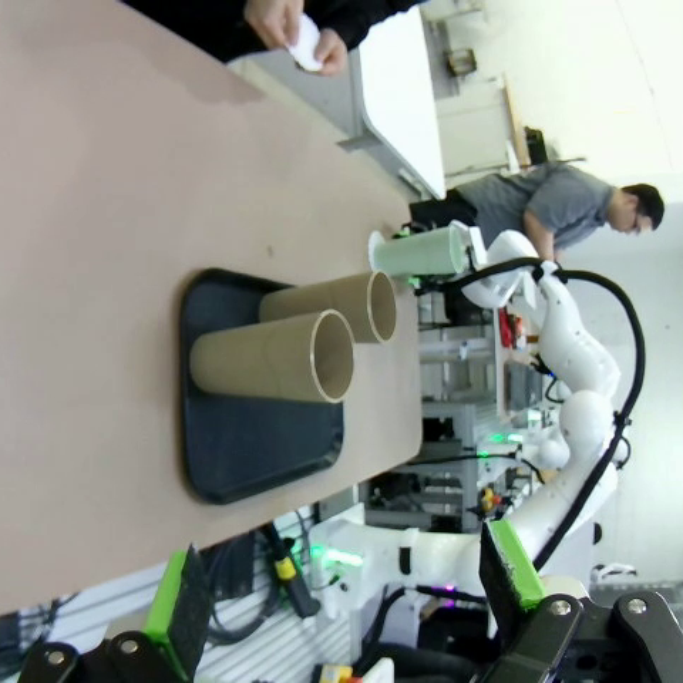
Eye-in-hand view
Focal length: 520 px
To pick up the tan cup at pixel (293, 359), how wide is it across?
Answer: Close to 7.1 centimetres.
